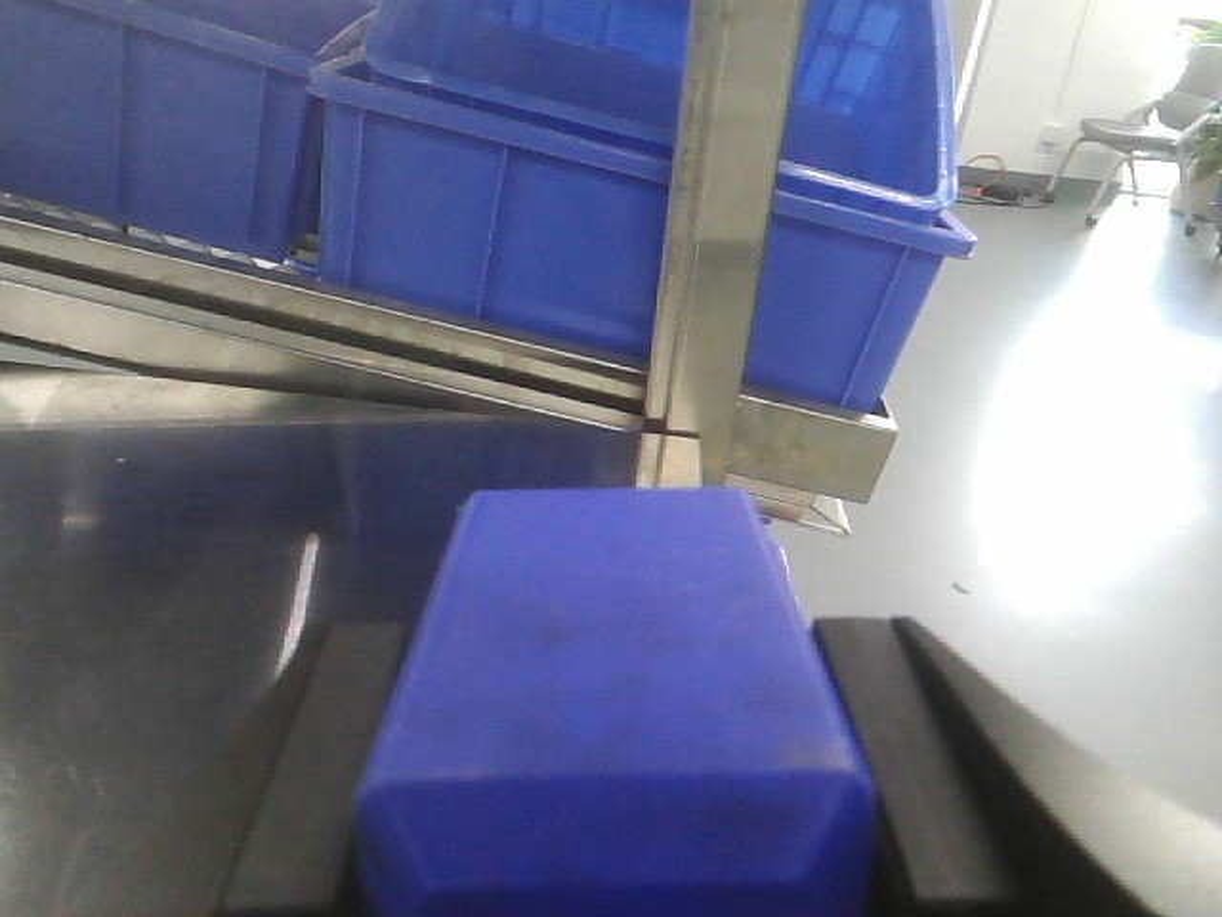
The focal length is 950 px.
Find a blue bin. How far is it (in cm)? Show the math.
Position in the image: (617, 736)
Edges: (390, 703), (841, 703)
Span in pixels = 841 − 390 = 451 px
Real span ≈ 4.0 cm
Distance = focal length × real span ÷ span in pixels = 950 × 4.0 ÷ 451 = 8.4 cm
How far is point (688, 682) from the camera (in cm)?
8.7
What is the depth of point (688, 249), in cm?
61.2
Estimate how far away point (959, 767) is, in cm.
8.6
